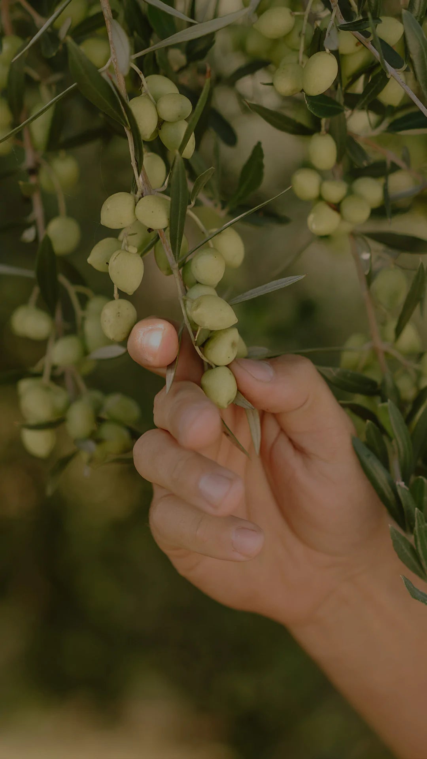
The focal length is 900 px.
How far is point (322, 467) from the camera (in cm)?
56.1
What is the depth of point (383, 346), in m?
0.549
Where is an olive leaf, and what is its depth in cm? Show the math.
Location: (196, 32)
Edges: (132, 56), (248, 10)
Size in the image = √((248 − 132)² + (56 − 10)²) = 125 px
Real size ≈ 5.3 cm
Depth = focal length × real size / size in the image = 900 × 5.3 / 125 = 38.2 cm
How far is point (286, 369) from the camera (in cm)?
46.3
